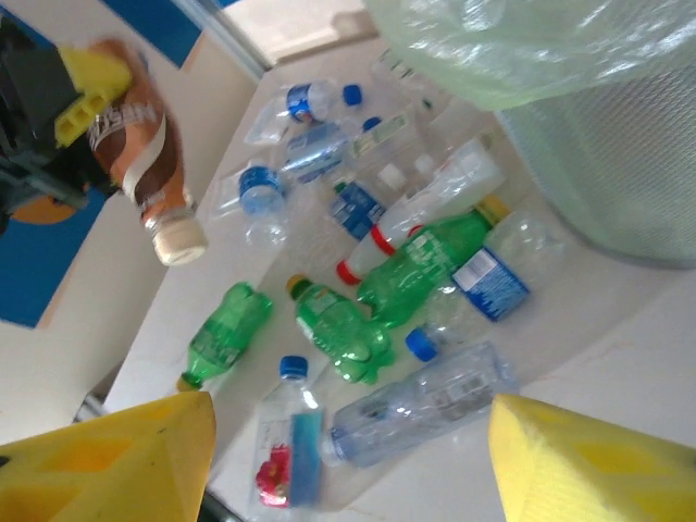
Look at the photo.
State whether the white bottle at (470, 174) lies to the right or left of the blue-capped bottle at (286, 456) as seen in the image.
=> Right
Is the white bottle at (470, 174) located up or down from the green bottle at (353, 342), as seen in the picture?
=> Up
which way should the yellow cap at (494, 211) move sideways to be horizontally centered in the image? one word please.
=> Left
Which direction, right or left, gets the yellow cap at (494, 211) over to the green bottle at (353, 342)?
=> Left
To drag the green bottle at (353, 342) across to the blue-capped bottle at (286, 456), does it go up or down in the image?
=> Down
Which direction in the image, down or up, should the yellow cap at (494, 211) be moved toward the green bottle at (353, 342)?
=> Down
